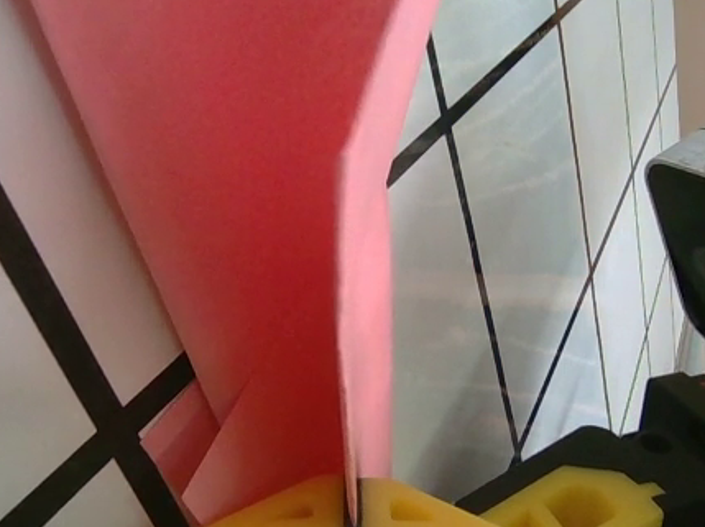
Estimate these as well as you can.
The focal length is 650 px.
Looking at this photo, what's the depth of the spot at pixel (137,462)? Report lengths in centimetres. 7.5 centimetres
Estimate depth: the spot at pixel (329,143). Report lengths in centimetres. 7.1 centimetres
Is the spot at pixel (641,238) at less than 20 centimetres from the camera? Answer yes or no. no
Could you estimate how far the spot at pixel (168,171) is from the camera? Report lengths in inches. 2.8 inches
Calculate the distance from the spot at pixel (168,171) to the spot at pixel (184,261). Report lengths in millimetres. 11 millimetres
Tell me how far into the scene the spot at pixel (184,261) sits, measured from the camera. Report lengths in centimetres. 7.4 centimetres
